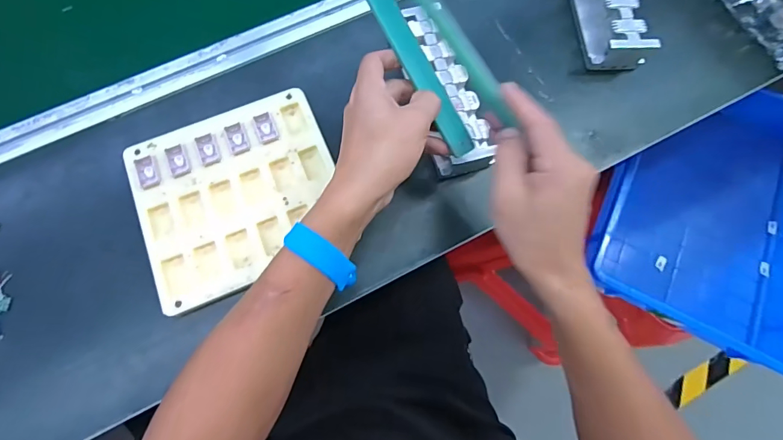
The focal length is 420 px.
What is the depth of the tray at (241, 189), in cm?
43.4
